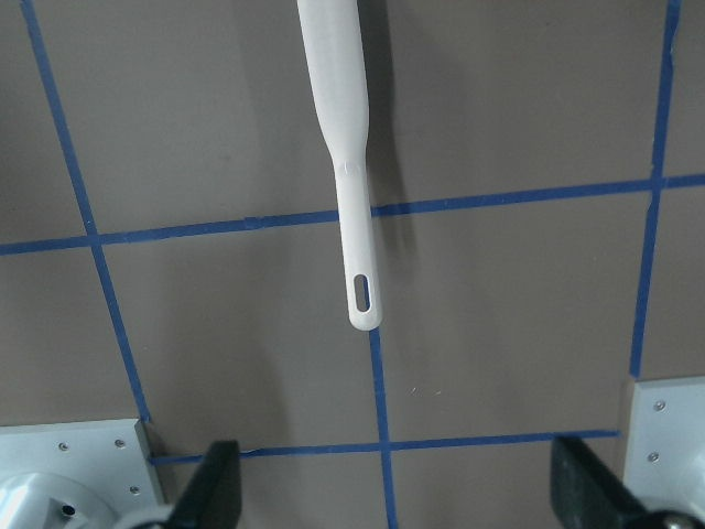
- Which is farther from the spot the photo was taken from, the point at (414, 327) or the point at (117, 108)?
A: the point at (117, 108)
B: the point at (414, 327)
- B: the point at (414, 327)
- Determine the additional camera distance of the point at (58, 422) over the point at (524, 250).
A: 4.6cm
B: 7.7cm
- B: 7.7cm
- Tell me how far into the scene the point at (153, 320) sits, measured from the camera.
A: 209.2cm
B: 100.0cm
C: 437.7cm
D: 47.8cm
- D: 47.8cm
